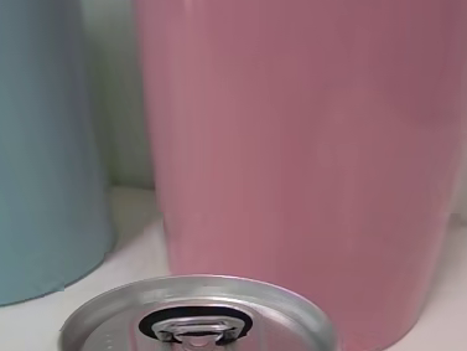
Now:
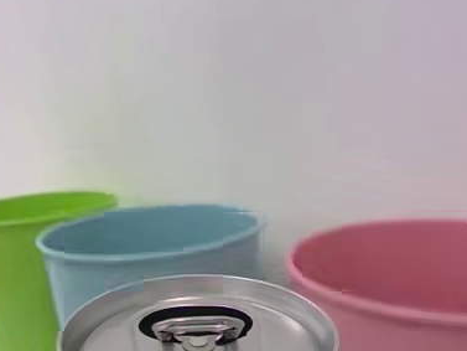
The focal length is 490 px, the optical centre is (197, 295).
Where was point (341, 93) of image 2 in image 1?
out of view
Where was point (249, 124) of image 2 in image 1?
out of view
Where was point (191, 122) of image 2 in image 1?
out of view
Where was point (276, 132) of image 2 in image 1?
out of view
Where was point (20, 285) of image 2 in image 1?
out of view
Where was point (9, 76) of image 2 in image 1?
out of view
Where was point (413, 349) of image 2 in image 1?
out of view
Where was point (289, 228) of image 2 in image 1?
out of view
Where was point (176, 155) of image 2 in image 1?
out of view
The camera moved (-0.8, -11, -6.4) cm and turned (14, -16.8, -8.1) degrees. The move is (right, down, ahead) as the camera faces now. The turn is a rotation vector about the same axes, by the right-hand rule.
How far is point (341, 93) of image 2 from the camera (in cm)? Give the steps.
Match in image 1: out of view, so can't triangulate
Estimated depth ≈ 35.6 cm
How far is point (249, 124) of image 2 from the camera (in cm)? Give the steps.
Match in image 1: out of view, so can't triangulate
Estimated depth ≈ 41.3 cm
